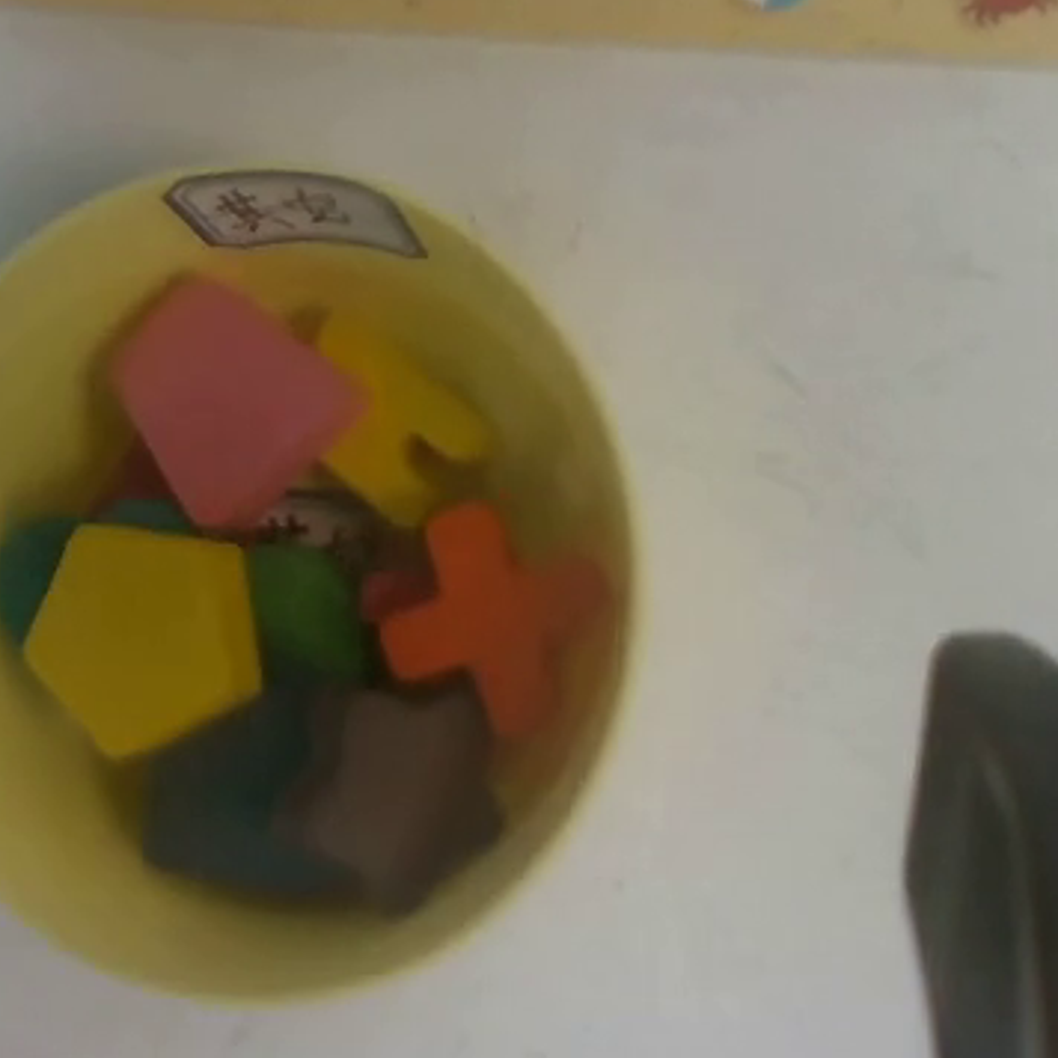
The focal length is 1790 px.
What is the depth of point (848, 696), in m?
0.278
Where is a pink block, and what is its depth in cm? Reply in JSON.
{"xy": [227, 402], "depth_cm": 28.6}
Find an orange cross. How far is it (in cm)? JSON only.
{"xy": [476, 616], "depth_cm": 27.0}
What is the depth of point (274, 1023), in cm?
30.3
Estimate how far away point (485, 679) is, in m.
0.269
